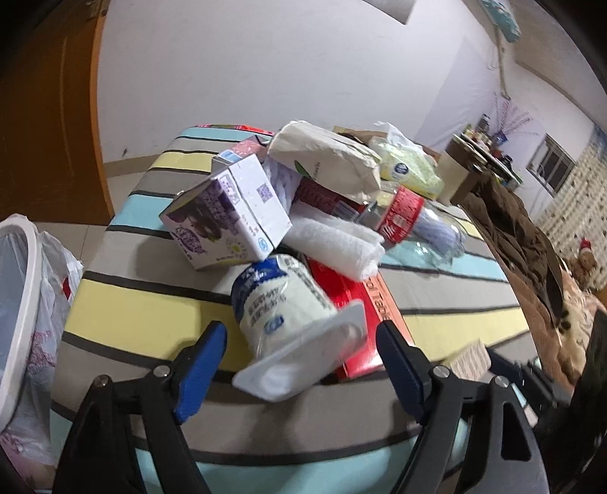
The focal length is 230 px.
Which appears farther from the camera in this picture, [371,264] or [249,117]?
[249,117]

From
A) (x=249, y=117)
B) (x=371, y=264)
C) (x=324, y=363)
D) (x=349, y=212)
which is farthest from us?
(x=249, y=117)

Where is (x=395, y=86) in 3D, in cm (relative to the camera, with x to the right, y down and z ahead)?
(62.0, -113.8, 111.5)

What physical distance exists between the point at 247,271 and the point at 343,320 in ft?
0.19

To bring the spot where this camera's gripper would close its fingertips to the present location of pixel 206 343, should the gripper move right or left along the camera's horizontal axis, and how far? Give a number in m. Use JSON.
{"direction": "left", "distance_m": 0.040}

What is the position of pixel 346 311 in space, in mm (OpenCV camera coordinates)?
(17, 19, 85)

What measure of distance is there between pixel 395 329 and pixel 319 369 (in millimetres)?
43

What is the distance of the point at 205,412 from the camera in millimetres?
100

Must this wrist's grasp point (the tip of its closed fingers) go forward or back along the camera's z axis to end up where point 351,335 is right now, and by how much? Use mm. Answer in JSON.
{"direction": "back", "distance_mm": 29}

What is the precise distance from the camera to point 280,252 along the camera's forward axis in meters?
0.18

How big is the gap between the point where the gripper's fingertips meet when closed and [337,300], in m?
0.04

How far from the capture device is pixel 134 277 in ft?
0.44

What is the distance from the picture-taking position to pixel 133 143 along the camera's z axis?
0.85 metres

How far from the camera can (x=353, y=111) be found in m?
1.22

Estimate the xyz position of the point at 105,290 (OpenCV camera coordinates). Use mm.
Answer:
(-137, 21, 120)

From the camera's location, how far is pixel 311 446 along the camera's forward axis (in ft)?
0.33

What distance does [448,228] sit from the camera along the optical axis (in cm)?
21.8

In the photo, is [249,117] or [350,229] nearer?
[350,229]

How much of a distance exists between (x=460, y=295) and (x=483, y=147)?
239.4 centimetres

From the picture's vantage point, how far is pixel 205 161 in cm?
25.1

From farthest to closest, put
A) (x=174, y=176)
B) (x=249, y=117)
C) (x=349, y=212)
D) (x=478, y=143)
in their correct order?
(x=478, y=143), (x=249, y=117), (x=174, y=176), (x=349, y=212)

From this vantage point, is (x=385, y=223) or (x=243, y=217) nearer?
(x=243, y=217)

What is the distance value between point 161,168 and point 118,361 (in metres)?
0.21

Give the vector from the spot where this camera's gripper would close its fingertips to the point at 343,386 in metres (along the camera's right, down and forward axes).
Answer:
(0.028, 0.046, 0.002)

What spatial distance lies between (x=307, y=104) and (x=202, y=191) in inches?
50.99

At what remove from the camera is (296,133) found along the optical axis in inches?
6.26

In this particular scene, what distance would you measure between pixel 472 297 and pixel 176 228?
320mm
